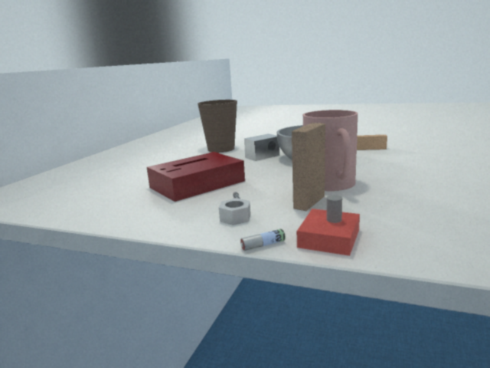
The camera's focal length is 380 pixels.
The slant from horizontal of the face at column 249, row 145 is 90 degrees.
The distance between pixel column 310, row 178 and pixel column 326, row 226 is 106 mm.
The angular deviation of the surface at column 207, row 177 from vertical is 0 degrees.
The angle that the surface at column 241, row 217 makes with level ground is 90 degrees.
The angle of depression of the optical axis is 19 degrees.
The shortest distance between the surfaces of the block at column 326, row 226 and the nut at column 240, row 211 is 79 mm.
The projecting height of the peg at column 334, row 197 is 27 mm.
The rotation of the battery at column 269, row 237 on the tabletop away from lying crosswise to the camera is 22 degrees.
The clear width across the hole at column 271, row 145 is 21 mm.
